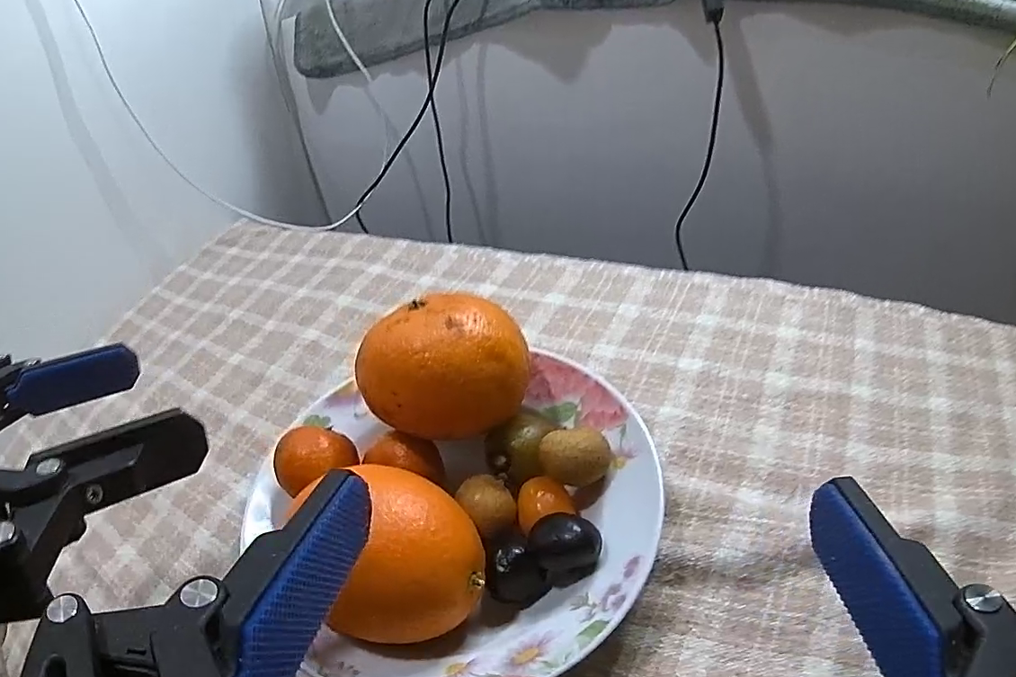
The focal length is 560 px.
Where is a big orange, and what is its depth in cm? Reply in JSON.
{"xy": [440, 369], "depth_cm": 20.0}
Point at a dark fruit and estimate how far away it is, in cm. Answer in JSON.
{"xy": [565, 544], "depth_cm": 18.4}
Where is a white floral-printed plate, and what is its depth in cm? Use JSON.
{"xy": [490, 662], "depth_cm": 15.9}
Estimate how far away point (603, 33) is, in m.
0.42
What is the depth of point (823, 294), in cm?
33.5
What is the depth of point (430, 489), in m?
0.18
